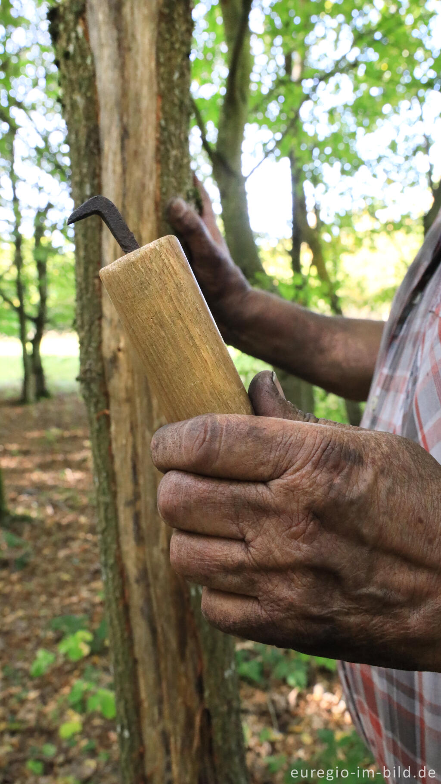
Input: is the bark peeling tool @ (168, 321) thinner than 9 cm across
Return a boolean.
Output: true
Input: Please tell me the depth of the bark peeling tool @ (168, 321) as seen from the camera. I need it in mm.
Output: 279
